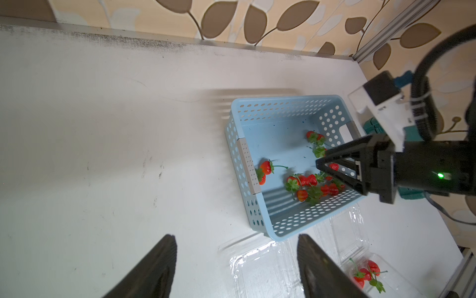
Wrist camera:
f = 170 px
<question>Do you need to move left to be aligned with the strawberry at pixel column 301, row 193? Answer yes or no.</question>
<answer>no</answer>
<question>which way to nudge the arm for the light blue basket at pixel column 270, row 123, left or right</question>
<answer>right</answer>
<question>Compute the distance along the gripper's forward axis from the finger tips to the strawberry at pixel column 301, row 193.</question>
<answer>approximately 20.4 cm</answer>
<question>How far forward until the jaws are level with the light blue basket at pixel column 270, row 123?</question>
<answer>approximately 31.1 cm</answer>
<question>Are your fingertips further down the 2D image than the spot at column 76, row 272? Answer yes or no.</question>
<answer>no</answer>
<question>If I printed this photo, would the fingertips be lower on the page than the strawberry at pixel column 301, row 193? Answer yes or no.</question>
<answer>yes</answer>
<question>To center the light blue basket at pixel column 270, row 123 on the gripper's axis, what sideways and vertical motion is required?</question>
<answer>right 7.8 cm / down 4.2 cm</answer>
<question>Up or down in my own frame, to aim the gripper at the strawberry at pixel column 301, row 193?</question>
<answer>down</answer>
